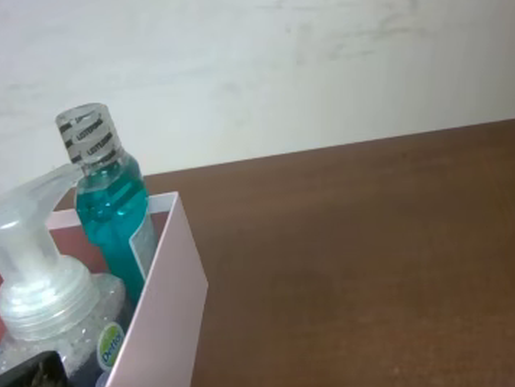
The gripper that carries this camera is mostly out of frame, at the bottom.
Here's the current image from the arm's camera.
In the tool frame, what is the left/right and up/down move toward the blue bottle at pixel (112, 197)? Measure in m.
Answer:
It's 0.112 m left and 0.045 m down in the gripper's frame.
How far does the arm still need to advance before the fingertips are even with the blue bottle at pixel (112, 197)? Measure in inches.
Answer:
7.6 in in the pointing direction.
